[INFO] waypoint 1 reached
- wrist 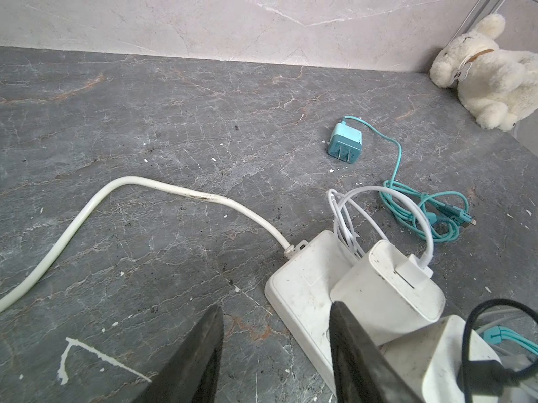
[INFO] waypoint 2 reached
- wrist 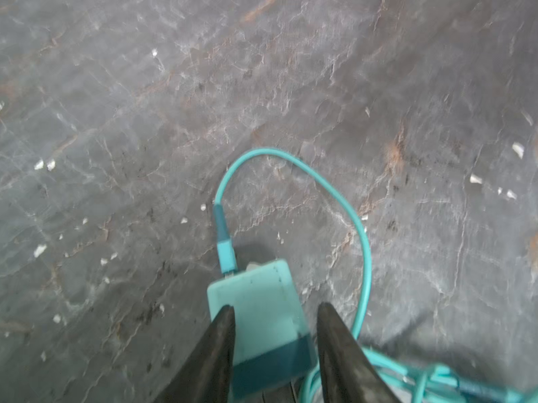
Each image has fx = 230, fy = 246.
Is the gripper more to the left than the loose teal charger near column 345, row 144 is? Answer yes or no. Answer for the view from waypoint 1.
yes
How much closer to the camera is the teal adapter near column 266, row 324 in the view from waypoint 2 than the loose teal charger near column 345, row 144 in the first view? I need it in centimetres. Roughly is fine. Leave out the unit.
20
